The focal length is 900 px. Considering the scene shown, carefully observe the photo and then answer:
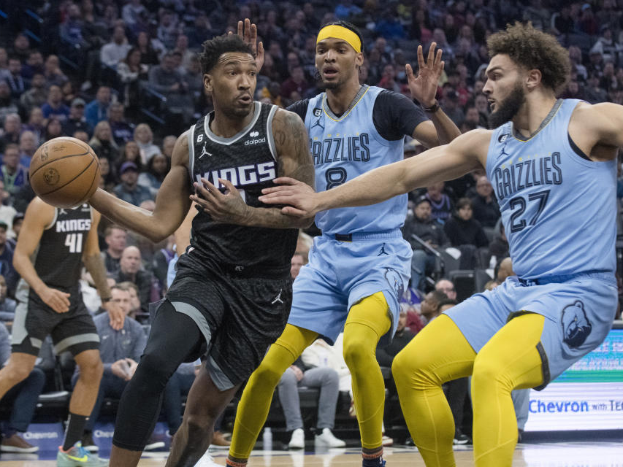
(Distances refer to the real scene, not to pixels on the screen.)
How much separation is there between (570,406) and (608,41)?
41.8ft

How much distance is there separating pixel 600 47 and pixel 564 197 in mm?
16987

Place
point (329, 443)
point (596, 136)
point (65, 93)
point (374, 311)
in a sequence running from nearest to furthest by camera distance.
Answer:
point (596, 136), point (374, 311), point (329, 443), point (65, 93)

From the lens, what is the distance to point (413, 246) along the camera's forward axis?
12190 millimetres

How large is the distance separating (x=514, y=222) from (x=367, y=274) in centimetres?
123

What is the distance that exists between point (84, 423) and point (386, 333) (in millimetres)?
3031

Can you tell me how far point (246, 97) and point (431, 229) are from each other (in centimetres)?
812

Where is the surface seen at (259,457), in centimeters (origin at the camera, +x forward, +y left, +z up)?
(770, 44, -191)

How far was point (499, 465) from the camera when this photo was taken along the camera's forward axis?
3498 millimetres

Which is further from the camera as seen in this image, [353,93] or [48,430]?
[48,430]

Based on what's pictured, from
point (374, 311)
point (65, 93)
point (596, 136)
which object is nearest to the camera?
point (596, 136)

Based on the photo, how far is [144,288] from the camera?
9.89 metres

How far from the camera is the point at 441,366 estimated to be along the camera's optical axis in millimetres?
3929

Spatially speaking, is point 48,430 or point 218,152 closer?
point 218,152

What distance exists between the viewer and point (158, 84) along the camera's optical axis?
49.7 ft

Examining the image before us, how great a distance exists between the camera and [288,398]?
835 centimetres

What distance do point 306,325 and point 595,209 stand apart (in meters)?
1.81

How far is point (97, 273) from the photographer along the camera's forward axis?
7.25 meters

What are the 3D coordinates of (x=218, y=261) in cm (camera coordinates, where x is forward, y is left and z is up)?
(432, 44, -13)

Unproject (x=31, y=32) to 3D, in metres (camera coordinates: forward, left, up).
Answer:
(15.93, 4.96, 3.56)

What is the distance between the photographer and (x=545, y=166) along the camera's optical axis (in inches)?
151

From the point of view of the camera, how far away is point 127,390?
3.89 m

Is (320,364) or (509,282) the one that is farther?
(320,364)
